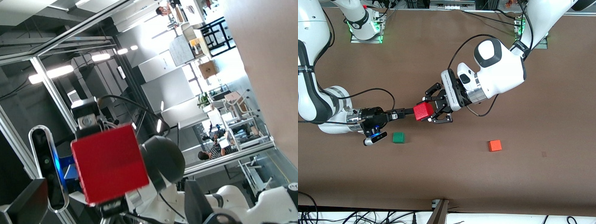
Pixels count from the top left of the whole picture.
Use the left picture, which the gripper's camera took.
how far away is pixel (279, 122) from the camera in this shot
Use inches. 45.3
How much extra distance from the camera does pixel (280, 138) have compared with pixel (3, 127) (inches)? 10.7
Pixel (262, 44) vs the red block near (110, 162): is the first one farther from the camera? Yep.
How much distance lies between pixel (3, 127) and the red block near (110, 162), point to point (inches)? 39.4
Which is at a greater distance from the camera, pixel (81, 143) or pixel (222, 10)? pixel (222, 10)
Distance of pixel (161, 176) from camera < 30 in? Yep.
